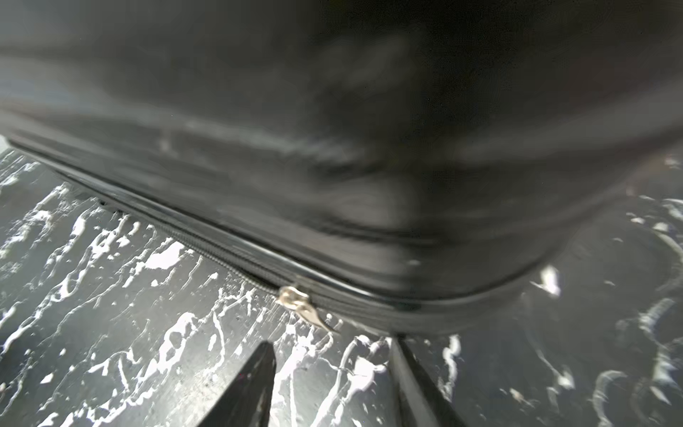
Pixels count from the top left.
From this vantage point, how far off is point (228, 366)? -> Close to 18.6 cm.
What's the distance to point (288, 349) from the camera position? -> Point (288, 349) sits about 18.2 cm away.
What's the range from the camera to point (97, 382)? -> Depth: 20.1 cm.
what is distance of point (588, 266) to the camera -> Looks like 16.7 cm.
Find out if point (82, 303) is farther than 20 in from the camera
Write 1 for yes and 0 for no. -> 0
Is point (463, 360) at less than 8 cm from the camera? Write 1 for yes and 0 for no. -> 0
